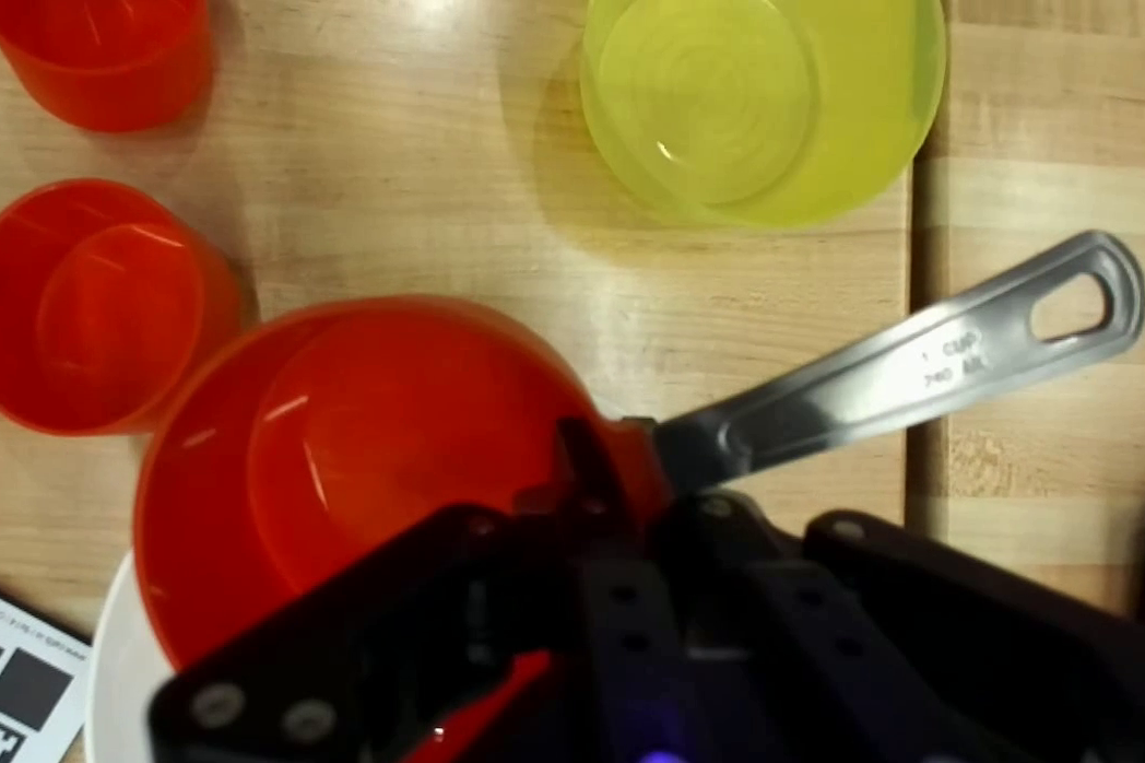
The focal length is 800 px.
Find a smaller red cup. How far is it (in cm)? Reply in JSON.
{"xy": [62, 47], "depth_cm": 25.2}
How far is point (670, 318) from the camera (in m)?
0.293
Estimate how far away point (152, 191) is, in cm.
26.6
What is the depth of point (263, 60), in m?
0.272
